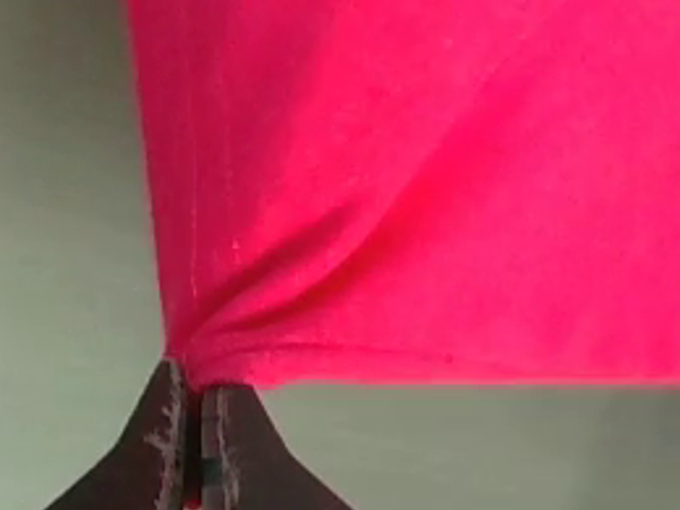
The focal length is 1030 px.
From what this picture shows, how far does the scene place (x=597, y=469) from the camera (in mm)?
548

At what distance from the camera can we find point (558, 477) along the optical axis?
530 millimetres

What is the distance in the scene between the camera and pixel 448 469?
483 mm

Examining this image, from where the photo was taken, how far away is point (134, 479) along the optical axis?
0.095 m

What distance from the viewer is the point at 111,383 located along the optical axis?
0.376 m

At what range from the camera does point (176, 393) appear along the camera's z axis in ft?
0.409

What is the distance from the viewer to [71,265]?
0.364 metres

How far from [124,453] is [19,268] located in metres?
0.266

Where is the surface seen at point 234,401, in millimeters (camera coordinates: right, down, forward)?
(-13, 17, 121)

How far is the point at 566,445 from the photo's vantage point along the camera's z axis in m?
0.531

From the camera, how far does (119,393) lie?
37.8 cm

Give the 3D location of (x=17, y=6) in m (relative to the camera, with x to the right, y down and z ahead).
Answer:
(-0.112, -0.086, 0.346)

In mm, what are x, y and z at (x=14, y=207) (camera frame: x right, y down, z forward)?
(-114, -16, 349)
